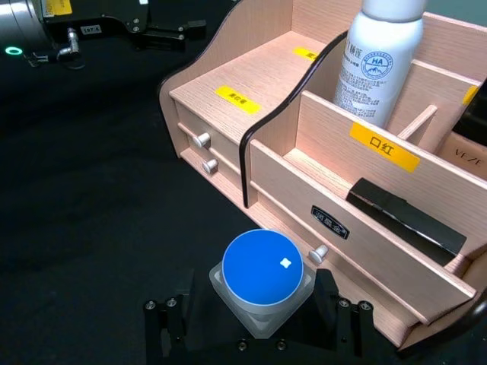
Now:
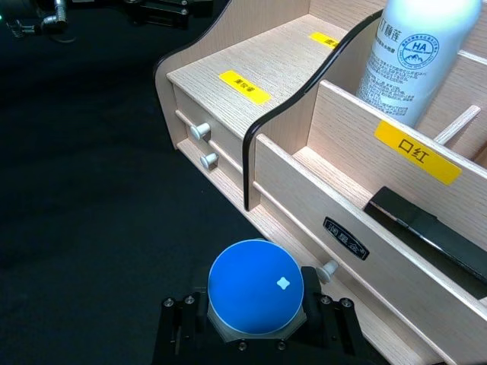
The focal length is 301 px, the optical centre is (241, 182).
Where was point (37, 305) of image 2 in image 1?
[67, 300]
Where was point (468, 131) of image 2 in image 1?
[430, 127]
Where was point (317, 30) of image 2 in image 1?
[299, 45]
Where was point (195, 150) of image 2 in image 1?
[197, 158]
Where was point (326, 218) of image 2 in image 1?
[313, 206]
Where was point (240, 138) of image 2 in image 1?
[237, 144]
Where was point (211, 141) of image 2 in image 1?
[211, 149]
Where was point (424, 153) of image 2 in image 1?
[390, 147]
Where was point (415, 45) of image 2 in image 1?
[374, 60]
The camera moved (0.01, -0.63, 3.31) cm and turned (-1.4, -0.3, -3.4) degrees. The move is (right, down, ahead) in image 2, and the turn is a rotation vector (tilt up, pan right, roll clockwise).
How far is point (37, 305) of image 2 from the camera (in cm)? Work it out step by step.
In image 1: (67, 300)
Lens distortion: small
Corrected for the turn = (67, 300) rotated by (1.4, 0.3, 3.4) degrees = (64, 281)
Parallax in x = 64 - 37 = 27 px
Pixels from centre = 64 - 241 = -177 px
Depth = (focal length * move right - pixels from centre * move ahead) / parallax = (301 * 0.01 - (-177) * 3.31) / 27 = (3.01 - (-585.87)) / 27 = 588.88 / 27 = 21.8 cm
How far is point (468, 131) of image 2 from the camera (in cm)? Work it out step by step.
In image 1: (430, 127)
Lens distortion: small
Corrected for the turn = (430, 127) rotated by (1.4, 0.3, 3.4) degrees = (436, 131)
Parallax in x = 436 - 468 = -32 px
Pixels from centre = 436 - 241 = 195 px
Depth = (focal length * move right - pixels from centre * move ahead) / parallax = (301 * 0.01 - 195 * 3.31) / (-32) = (3.01 - 645.45) / (-32) = -642.44 / (-32) = 20.1 cm
